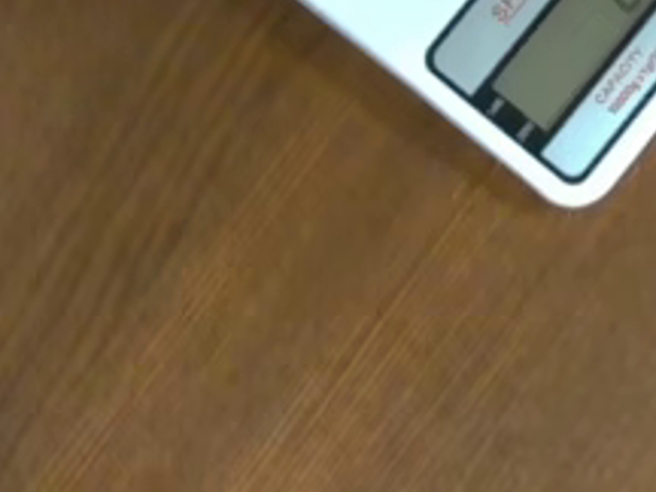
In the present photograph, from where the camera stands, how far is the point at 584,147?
26.7 cm

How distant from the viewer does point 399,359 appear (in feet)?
0.954

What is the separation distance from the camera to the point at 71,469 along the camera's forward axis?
310 millimetres

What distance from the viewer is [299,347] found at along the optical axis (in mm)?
298

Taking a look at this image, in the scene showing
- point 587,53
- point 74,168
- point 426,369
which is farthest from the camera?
point 74,168

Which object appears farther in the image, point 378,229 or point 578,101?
point 378,229

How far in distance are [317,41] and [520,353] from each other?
111 millimetres

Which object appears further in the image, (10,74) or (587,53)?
(10,74)

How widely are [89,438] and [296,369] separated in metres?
0.065

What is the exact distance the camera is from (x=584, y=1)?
0.876 feet

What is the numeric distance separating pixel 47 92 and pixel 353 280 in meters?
0.110

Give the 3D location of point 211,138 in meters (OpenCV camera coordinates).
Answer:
(-0.033, -0.032, 0.308)

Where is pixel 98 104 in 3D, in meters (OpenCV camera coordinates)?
(-0.066, -0.042, 0.316)

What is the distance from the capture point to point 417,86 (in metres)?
0.273

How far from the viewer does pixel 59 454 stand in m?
0.311

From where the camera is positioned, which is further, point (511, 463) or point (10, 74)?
point (10, 74)

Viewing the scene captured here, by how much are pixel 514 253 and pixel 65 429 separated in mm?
144

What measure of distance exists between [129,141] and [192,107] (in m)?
0.022

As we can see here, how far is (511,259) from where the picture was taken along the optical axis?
0.937 ft

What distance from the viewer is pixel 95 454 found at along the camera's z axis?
1.013 feet

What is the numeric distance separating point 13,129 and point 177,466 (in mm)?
113

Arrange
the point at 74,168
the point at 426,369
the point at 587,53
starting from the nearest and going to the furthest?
the point at 587,53
the point at 426,369
the point at 74,168

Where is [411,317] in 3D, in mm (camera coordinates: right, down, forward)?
(25, 21, 291)
